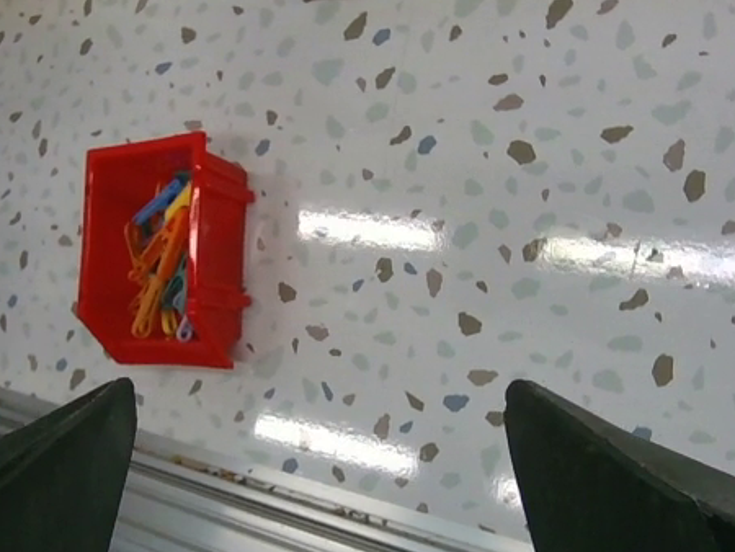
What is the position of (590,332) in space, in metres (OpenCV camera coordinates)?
(0.149, 0.038, 0.439)

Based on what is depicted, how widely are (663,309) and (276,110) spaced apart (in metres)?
0.34

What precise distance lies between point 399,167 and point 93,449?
0.41m

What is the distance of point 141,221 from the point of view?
55.0 cm

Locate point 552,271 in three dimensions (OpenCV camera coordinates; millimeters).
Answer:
(127, -2, 453)

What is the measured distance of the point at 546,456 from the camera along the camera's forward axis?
0.12 meters

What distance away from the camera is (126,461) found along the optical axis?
137 millimetres

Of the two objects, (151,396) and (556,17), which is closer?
(556,17)

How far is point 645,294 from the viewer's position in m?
0.43

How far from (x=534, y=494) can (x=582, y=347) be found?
0.33 meters

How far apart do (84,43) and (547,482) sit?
684 mm

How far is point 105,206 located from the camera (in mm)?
531

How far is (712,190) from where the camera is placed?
0.42 metres

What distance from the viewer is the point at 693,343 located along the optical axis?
1.365 feet

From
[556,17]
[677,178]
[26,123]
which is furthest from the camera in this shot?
[26,123]

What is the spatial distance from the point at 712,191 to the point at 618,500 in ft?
1.27

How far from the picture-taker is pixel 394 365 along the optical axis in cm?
48.7

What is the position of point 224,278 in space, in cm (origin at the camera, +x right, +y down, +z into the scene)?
(-11.5, 0.2, 51.2)

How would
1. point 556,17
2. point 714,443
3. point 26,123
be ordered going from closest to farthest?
1. point 714,443
2. point 556,17
3. point 26,123

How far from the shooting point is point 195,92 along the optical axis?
59.1cm

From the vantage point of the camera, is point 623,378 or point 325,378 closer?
point 623,378

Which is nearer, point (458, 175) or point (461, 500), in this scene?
point (461, 500)

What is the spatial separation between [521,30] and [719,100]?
14.2cm
